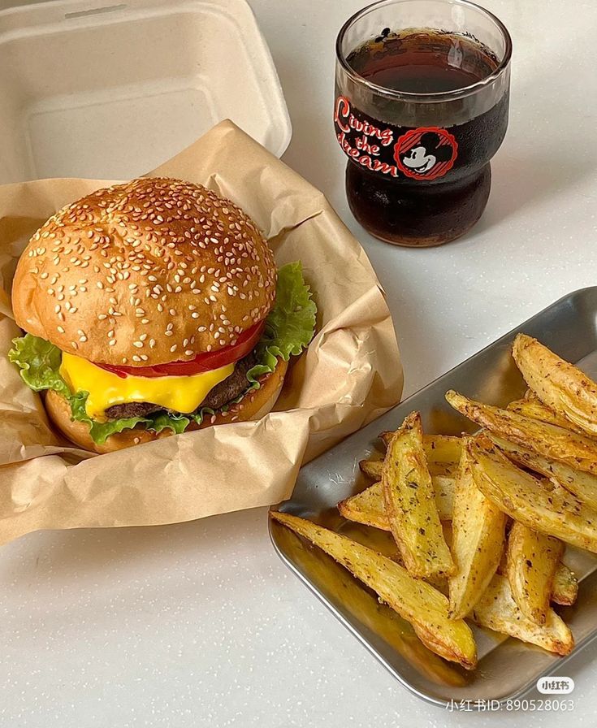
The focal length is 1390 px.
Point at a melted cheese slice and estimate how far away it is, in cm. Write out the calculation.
Pixel: (136, 386)
Edges: (65, 381), (227, 376)
Size in pixels = sqrt((227 - 65)^2 + (381 - 376)^2) = 162 px
Actual size: about 6.7 cm
Distance = focal length * actual size / size in pixels = 1390 * 6.7 / 162 = 57.5 cm
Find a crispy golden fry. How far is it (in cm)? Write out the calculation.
Pixel: (395, 591)
Edges: (272, 512), (475, 653)
Size in pixels = sqrt((475 - 272)^2 + (653 - 512)^2) = 247 px
Actual size: about 8.9 cm
Distance = focal length * actual size / size in pixels = 1390 * 8.9 / 247 = 50.1 cm
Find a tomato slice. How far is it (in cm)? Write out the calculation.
Pixel: (197, 361)
Edges: (101, 368), (259, 339)
Size in pixels = sqrt((259 - 101)^2 + (368 - 339)^2) = 161 px
Actual size: about 6.6 cm
Distance = focal length * actual size / size in pixels = 1390 * 6.6 / 161 = 57.0 cm
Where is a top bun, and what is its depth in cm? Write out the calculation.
Pixel: (144, 275)
Edges: (12, 289), (273, 262)
Size in pixels = sqrt((273 - 12)^2 + (289 - 262)^2) = 262 px
Actual size: about 10.7 cm
Distance = focal length * actual size / size in pixels = 1390 * 10.7 / 262 = 56.8 cm
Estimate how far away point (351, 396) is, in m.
0.56
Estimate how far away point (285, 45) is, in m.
0.82
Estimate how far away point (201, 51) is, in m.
0.78
